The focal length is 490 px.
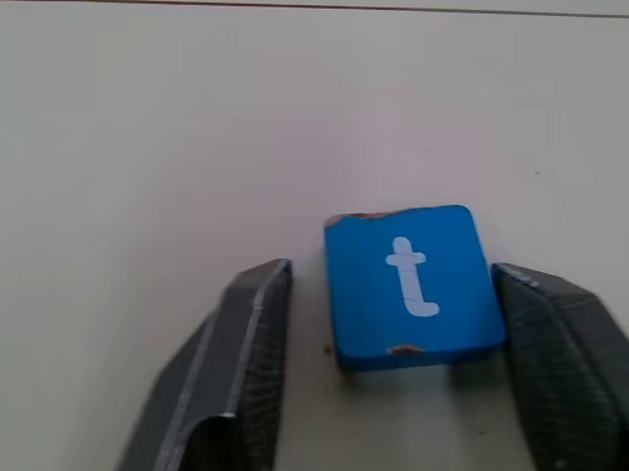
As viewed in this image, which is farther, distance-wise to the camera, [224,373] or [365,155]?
[365,155]

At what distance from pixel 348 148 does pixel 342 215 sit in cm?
2.6

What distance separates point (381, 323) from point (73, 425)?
5.8 centimetres

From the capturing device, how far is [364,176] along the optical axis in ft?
0.385

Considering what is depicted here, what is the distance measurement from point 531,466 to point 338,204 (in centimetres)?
6.4

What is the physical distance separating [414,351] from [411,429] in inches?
0.58

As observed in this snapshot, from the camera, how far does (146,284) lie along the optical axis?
99 mm

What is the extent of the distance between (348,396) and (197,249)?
0.143 feet

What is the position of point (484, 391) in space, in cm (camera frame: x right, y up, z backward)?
(3.2, -2.9, -9.1)

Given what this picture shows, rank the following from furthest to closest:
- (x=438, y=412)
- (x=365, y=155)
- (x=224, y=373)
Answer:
(x=365, y=155)
(x=438, y=412)
(x=224, y=373)

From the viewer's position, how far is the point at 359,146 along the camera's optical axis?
0.122 metres

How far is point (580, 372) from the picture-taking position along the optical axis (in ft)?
0.212

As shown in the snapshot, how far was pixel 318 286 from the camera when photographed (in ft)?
0.336

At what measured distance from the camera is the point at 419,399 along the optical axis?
3.54 inches

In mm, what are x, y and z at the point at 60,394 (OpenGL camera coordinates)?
(-47, -30, -89)

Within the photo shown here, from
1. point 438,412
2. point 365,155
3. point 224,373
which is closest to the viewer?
point 224,373

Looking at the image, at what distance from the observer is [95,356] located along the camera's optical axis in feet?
0.298

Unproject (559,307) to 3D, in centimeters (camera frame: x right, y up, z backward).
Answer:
(3.7, -1.1, -7.4)

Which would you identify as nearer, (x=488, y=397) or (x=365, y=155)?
(x=488, y=397)

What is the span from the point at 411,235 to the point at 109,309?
0.062 metres

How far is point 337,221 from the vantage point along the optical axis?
10.0cm

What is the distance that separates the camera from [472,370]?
0.094m
